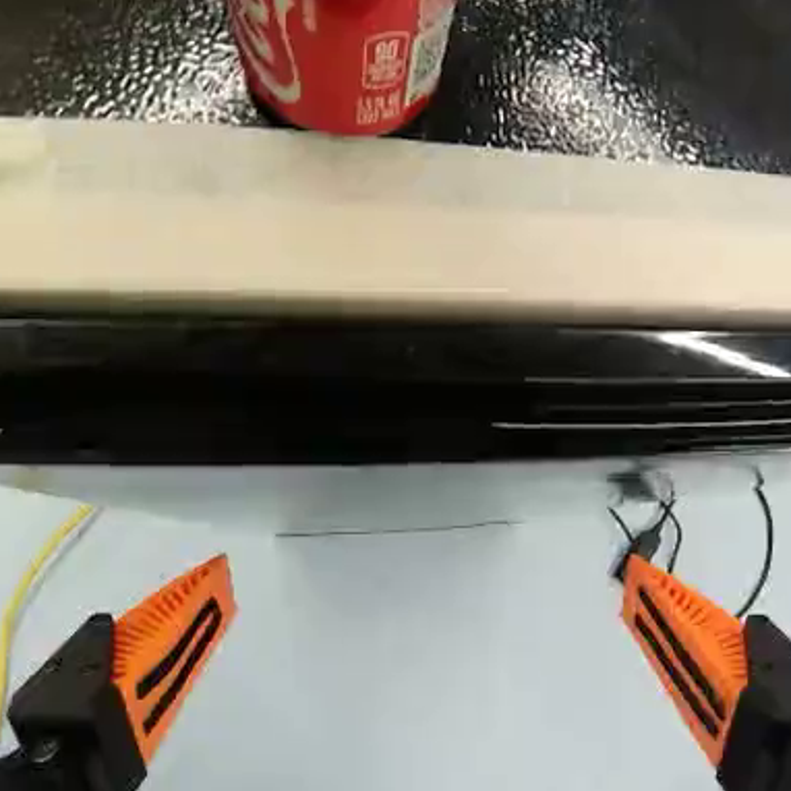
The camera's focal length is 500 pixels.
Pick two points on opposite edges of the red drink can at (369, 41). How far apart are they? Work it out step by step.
True span ≈ 5.9 cm
Opposite edges: (235, 41), (448, 41)
Span in pixels = 448 − 235 = 213 px
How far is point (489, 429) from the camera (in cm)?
15.0
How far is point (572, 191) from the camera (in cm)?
16.1
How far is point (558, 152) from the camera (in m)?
0.17
